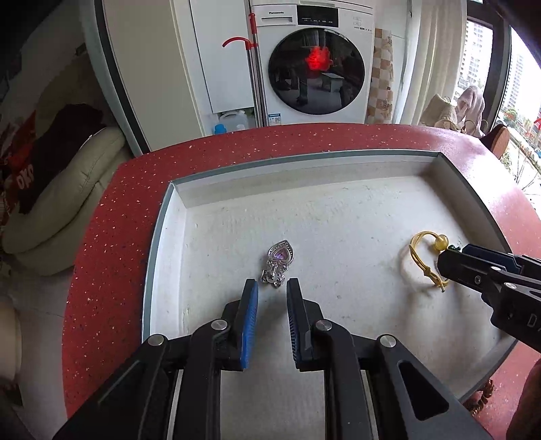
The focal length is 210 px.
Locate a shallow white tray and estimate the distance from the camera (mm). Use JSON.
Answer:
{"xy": [304, 169], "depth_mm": 177}

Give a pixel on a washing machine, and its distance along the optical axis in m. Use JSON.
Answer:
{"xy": [314, 64], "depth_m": 0.757}

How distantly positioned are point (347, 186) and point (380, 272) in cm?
9.1

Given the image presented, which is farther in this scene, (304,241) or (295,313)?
(304,241)

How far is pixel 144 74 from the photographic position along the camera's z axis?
482mm

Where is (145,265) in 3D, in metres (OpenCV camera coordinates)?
(-0.115, 0.031, 0.161)

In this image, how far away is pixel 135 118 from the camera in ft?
2.032

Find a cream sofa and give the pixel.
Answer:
[68, 190]

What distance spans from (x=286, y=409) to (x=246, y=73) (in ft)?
3.727

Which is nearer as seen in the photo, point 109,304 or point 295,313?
point 295,313

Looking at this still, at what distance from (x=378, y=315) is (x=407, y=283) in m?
0.035

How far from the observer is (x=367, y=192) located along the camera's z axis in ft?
0.602

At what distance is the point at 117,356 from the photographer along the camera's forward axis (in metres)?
0.112

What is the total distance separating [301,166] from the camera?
6.88 inches

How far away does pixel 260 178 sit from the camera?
17.8 cm

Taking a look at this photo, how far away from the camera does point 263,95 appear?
728 millimetres

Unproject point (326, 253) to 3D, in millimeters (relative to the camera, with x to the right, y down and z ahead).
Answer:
(40, 16, 150)

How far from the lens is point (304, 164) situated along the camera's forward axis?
0.174 meters

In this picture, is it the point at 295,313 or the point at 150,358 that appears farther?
the point at 295,313

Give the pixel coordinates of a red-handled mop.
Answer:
(252, 51)

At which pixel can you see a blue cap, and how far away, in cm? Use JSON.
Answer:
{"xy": [219, 129], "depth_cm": 92.8}

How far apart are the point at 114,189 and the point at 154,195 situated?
0.097 meters

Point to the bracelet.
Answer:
(427,257)
